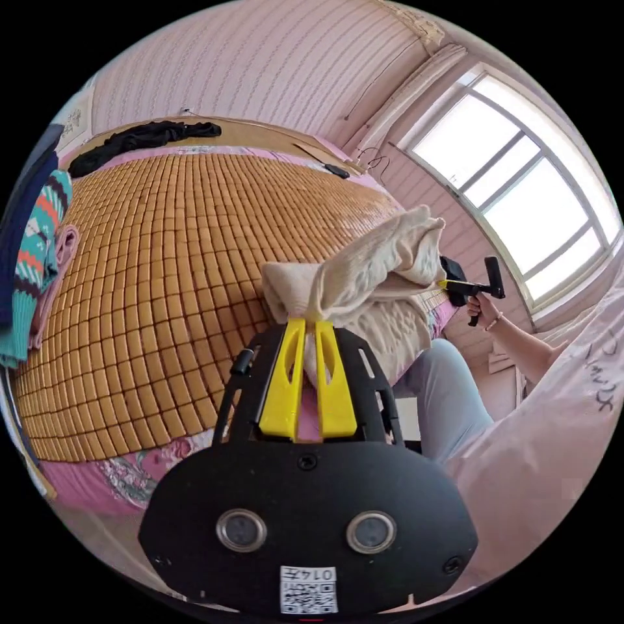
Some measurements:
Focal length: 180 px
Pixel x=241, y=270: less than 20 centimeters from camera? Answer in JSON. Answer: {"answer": false}
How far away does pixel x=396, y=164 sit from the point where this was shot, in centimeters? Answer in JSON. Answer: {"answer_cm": 136.6}
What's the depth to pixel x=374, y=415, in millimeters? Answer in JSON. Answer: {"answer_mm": 64}
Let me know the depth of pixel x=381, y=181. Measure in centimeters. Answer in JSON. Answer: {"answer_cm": 155.0}
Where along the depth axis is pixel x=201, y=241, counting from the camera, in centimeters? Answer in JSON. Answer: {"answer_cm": 30.0}
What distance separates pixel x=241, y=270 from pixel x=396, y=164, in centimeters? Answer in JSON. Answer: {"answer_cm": 207.8}
